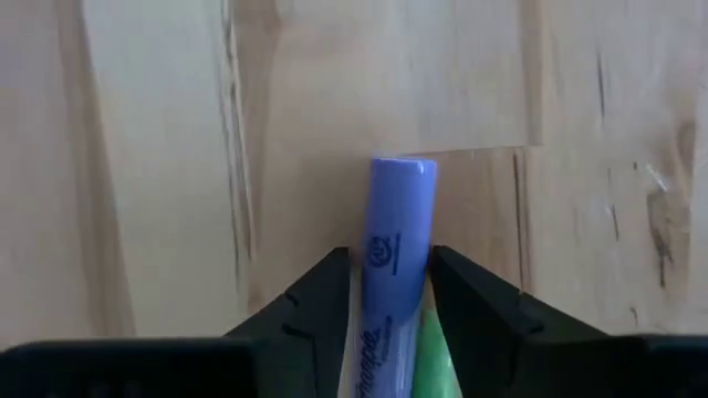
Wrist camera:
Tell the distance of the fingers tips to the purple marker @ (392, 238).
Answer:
2.0 cm
